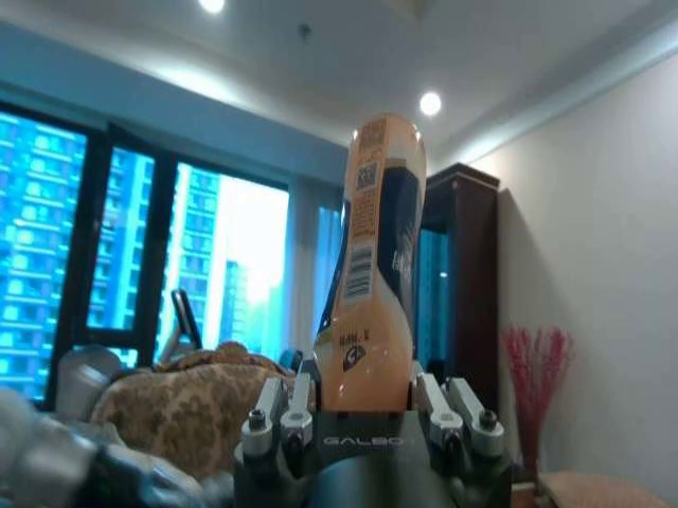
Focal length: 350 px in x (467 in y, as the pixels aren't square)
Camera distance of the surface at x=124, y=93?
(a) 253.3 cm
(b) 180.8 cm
a
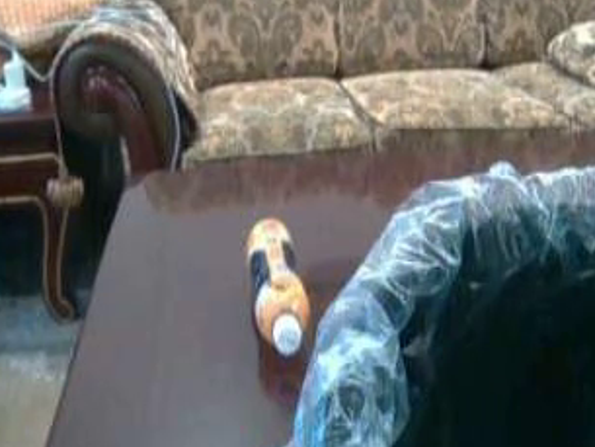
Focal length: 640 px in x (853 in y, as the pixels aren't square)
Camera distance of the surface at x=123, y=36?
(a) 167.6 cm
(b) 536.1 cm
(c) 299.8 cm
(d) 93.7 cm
a
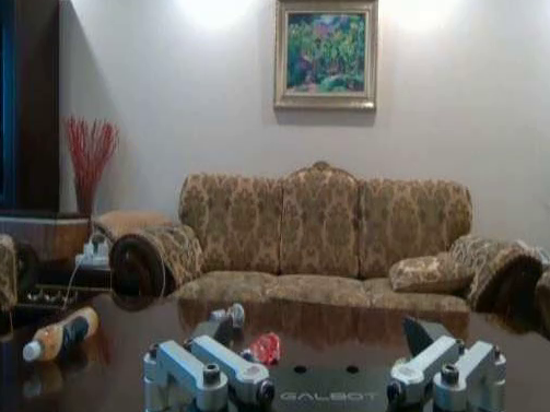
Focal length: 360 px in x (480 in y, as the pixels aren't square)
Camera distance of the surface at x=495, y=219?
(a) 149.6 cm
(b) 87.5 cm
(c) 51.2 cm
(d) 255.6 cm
d
